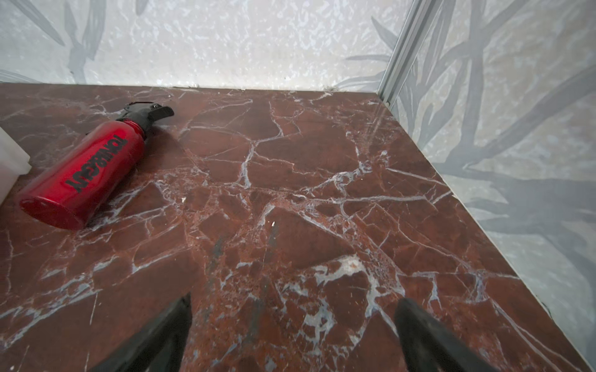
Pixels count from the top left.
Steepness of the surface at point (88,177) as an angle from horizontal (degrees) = 45
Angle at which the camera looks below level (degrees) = 48
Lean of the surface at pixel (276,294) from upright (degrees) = 90
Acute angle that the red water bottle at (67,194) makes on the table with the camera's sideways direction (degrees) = 83
